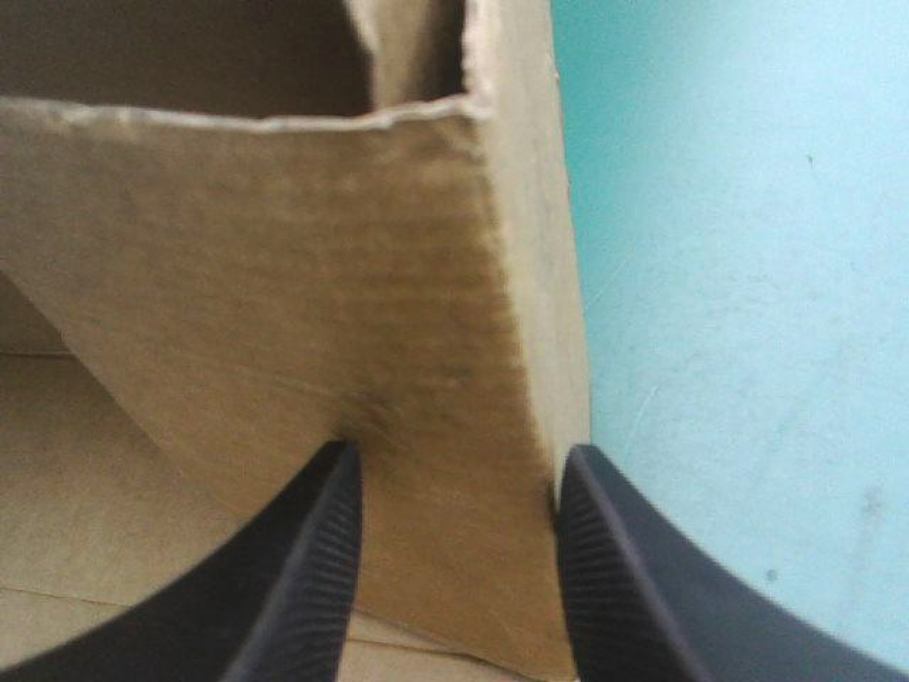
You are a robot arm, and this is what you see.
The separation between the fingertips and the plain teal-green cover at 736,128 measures 0.254 m.
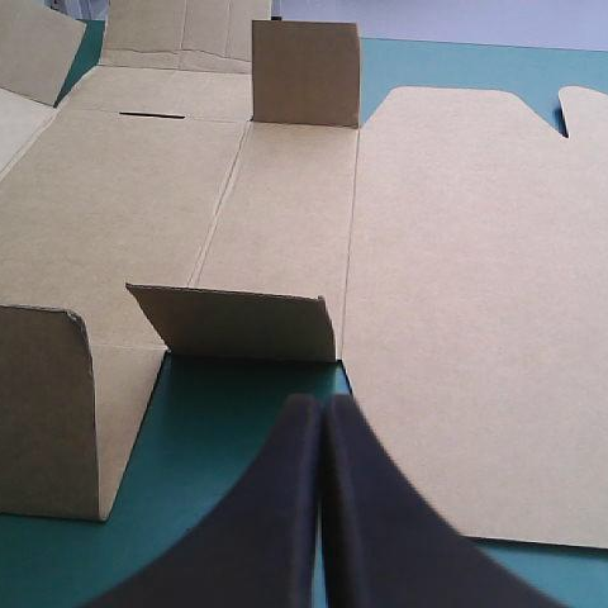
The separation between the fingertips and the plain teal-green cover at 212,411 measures 0.213 m.
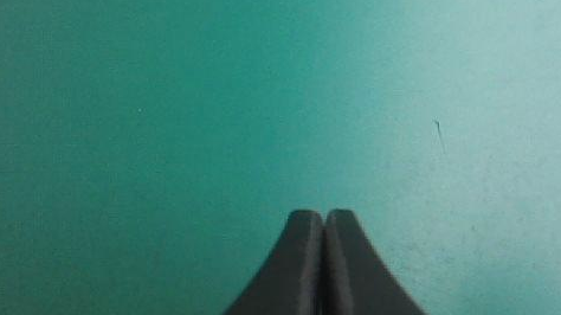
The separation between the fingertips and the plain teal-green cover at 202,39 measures 0.269 m.
